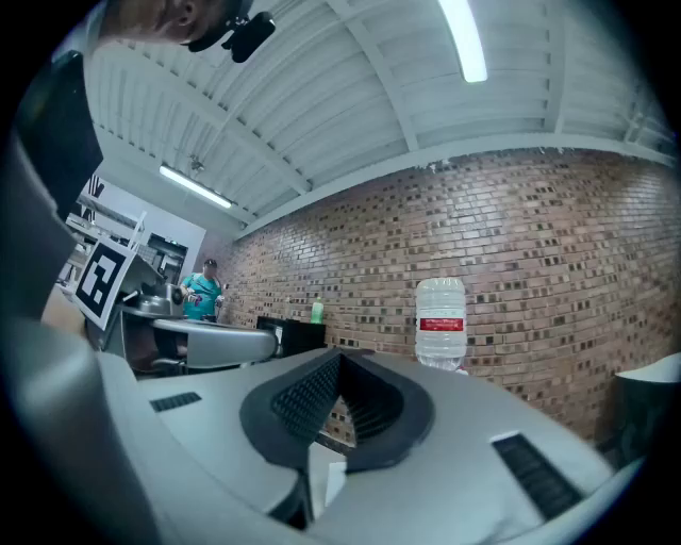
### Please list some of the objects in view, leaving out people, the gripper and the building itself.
Large clear bottle, small green bottle, black-and-white square marker

### Give me the range from the camera to point [292, 227]. Tell me briefly.
About 198.3 cm.

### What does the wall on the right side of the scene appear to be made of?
The wall appears to be made of brick.

### Quick one: how much further out is point [261, 278] than point [438, 236]? Tell me briefly.
Roughly 104.2 cm farther from the camera.

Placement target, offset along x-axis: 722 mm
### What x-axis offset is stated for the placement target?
The stated x-axis offset for the placement target is 722 mm.

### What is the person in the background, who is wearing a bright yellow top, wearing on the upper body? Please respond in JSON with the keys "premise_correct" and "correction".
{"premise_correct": false, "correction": "The person's top is teal, not bright yellow."}

